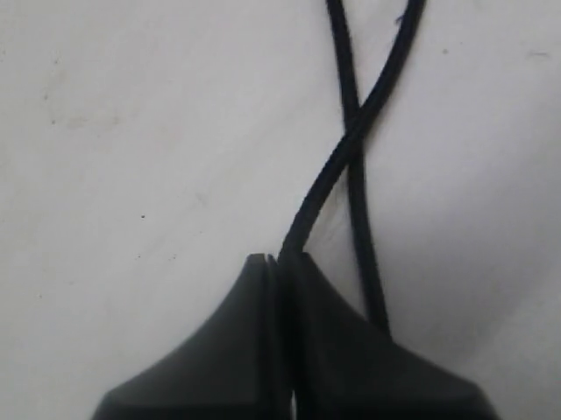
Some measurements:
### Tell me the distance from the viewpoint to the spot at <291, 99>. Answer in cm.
Depth: 17.2 cm.

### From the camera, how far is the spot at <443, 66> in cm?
15.6 cm.

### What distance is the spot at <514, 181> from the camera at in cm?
It's 14.3 cm away.

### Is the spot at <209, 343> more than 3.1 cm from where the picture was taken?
yes

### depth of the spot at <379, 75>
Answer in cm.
Maybe 16.2 cm.

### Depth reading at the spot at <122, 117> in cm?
About 19.4 cm.

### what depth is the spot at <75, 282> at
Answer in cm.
Roughly 18.8 cm from the viewpoint.

